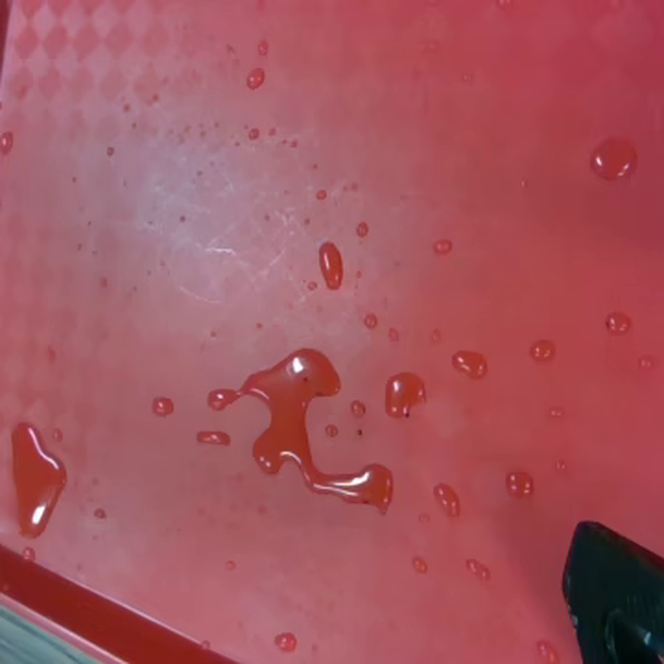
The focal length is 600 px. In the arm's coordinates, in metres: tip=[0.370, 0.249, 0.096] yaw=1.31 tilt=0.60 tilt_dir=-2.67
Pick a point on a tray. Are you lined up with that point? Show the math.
Tray: at (572, 168)
Spot straight below the gripper: (416, 441)
Error right in the image ≈ 0.044 m
Error up in the image ≈ 0.082 m
Image right, in the arm's axes = (cos(yaw), sin(yaw)) = (cos(1.31), sin(1.31)) = (0.258, 0.966)
Image up, in the arm's axes = (-sin(yaw), cos(yaw)) = (-0.966, 0.258)
Move = error right × image right + error up × image up = 0.044 × (0.258, 0.966) + 0.082 × (-0.966, 0.258) = (-0.068, 0.064) m
Target = tip + move = (0.370, 0.249) + (-0.068, 0.064) = (0.302, 0.313) m
Length of the move = √((-0.068)² + 0.064²) = 0.093 m
Lined up (within 0.02 m)? 0.093 ≥ 0.02, so no
